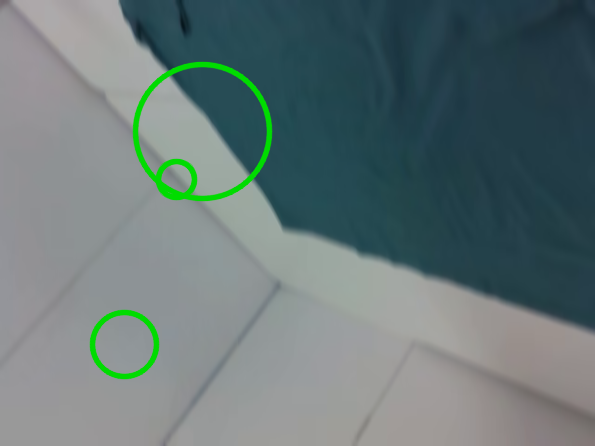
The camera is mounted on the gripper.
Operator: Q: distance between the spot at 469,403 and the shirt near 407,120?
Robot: I'd say 596 mm.
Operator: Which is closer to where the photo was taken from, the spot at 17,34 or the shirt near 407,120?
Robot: The nearer one is the shirt near 407,120.
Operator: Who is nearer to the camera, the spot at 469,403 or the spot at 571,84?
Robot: That's the spot at 571,84.
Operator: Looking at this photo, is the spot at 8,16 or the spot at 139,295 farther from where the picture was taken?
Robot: The spot at 139,295 sits farther back.
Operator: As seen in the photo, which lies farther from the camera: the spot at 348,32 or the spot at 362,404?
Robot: The spot at 362,404, I'd say.
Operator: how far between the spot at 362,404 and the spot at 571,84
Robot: Just about 774 mm.
